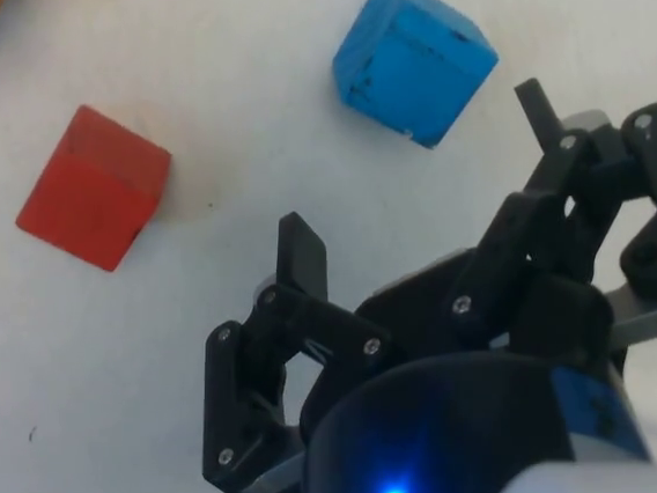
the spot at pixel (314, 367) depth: 17.7 inches
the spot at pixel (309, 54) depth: 13.4 inches
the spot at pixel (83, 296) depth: 16.1 inches
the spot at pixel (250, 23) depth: 13.0 inches
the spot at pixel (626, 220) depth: 16.0 inches
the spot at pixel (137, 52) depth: 13.2 inches
